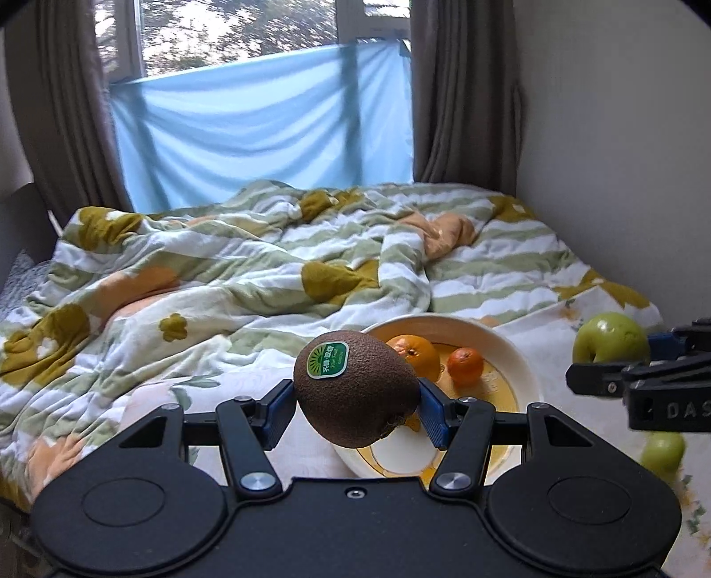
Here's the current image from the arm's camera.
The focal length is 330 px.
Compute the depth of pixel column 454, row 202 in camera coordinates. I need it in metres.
roughly 1.049 m

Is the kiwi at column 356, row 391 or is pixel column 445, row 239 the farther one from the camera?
pixel column 445, row 239

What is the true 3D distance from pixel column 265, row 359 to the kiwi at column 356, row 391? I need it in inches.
roughly 18.9 in

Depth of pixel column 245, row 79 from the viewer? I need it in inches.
roughly 41.1 in

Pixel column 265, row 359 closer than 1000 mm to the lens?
yes

